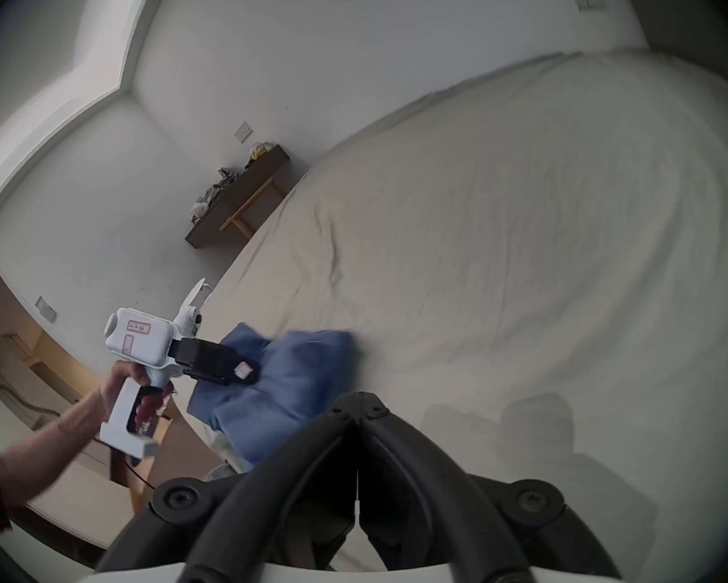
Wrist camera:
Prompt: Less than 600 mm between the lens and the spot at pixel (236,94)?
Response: no

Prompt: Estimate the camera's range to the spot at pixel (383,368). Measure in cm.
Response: That's 23.7 cm.

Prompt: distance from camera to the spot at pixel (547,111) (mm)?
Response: 339 mm from the camera.

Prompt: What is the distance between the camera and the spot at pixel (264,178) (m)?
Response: Maybe 1.415 m.

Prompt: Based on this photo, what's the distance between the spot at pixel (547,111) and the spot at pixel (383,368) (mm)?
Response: It's about 570 mm.

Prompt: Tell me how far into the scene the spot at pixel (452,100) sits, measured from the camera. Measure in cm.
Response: That's 71.8 cm.

